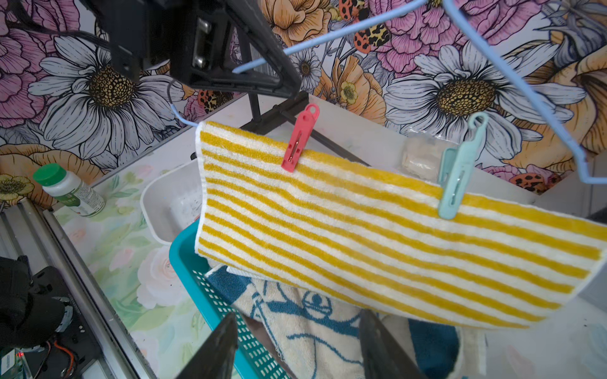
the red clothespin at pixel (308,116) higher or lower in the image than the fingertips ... higher
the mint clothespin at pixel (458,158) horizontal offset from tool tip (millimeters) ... right 107
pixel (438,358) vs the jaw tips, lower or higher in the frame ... lower
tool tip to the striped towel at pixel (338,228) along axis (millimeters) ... 101
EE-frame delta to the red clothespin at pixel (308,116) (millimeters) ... right 6, up 68, forward 102
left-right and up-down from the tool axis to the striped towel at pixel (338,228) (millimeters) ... right 36, down 23
